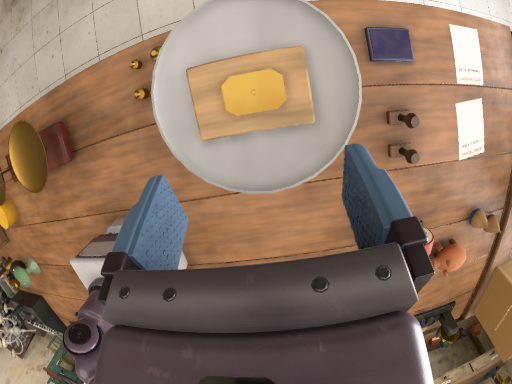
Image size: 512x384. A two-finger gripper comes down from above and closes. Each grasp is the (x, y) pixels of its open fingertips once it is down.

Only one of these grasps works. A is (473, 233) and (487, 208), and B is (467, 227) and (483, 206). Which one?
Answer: A

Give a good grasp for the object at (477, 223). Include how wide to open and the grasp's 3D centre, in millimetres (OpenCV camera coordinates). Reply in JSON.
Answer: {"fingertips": [[471, 231], [487, 210]], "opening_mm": 77, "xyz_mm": [618, 80, 466]}

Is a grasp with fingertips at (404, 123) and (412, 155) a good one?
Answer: No

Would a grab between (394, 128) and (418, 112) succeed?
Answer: Yes

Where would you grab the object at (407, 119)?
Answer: [[403, 131], [408, 106]]

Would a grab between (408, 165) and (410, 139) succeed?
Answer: Yes

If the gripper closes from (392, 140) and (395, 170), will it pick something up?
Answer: No

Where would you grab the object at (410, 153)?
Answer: [[406, 166], [407, 139]]

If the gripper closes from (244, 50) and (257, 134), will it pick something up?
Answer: Yes

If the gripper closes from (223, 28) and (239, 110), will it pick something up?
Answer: No

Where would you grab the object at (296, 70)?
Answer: [[242, 51], [258, 134]]

